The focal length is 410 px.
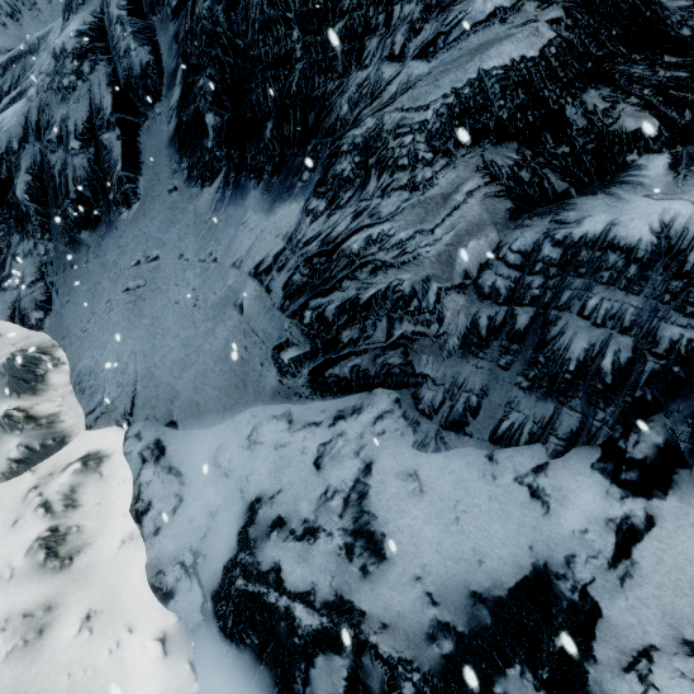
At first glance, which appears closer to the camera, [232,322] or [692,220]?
[692,220]

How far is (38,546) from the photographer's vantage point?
13.6ft

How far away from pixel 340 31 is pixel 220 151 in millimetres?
2221

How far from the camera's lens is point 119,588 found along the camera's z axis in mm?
4024

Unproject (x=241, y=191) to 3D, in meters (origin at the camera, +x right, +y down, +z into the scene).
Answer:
(-1.45, -2.14, 5.64)

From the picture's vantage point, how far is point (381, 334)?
400cm

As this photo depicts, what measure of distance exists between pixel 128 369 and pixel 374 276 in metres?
3.65

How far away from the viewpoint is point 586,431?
307cm

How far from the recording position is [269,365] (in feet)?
15.4

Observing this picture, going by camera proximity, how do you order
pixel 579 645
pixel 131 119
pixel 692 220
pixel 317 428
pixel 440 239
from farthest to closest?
pixel 131 119 → pixel 317 428 → pixel 440 239 → pixel 692 220 → pixel 579 645

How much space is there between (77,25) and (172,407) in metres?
8.06

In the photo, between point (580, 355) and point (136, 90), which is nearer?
point (580, 355)

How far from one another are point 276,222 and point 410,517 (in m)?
3.70

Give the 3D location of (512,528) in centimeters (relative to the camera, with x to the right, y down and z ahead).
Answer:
(126, 139, 306)

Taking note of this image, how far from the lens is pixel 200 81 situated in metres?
5.94

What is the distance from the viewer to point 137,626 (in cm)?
380

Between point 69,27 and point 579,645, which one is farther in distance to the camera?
point 69,27

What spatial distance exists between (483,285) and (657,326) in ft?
4.22

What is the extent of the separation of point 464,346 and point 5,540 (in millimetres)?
5119

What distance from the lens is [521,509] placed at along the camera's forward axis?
3100 millimetres

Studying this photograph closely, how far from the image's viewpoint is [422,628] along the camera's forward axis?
2854 millimetres

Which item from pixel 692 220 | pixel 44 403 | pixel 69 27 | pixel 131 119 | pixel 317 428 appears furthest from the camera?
pixel 69 27

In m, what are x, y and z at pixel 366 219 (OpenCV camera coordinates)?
(0.21, -1.30, 4.12)
